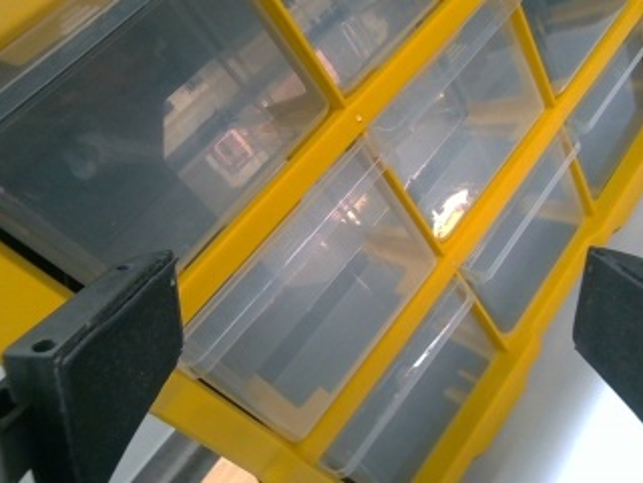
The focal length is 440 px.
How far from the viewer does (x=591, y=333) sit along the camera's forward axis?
0.091m

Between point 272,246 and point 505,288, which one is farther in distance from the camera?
point 505,288

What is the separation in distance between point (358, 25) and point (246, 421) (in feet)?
0.563

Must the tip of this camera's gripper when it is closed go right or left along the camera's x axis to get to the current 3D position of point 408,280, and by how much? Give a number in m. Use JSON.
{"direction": "right", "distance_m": 0.031}

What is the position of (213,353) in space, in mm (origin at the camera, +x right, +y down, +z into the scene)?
(-39, 40, 158)

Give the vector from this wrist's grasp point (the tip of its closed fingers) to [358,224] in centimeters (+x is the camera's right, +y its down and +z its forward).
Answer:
(0.4, -1.5, 8.5)

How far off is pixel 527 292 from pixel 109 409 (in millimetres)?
277

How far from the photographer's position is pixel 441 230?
230mm

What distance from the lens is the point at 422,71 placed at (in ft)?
0.652

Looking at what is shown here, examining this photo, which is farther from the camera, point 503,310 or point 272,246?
point 503,310

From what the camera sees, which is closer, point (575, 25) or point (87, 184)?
point (87, 184)

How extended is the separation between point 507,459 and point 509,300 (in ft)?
0.312

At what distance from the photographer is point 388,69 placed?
7.49 inches

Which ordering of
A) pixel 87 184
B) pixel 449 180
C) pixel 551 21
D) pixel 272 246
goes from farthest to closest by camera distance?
pixel 551 21 > pixel 449 180 > pixel 272 246 > pixel 87 184

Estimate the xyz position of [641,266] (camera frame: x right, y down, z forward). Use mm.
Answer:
(61, 5, 81)

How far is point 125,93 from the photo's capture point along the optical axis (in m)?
0.142

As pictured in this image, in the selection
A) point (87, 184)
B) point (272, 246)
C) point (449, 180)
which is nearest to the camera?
point (87, 184)

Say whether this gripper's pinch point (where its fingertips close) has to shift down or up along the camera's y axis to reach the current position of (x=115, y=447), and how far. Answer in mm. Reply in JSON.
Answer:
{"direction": "down", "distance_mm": 26}

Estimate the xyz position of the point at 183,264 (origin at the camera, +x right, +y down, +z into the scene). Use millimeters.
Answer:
(-51, 9, 162)

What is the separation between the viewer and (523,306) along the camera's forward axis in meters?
0.286

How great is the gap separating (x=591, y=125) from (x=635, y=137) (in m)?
0.099

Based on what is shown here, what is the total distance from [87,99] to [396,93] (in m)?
0.123

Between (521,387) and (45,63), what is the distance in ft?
0.957

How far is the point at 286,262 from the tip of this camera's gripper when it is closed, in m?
0.065

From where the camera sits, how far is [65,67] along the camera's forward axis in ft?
0.412

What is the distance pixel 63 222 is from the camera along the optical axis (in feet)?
0.458

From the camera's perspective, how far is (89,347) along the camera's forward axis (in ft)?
0.210
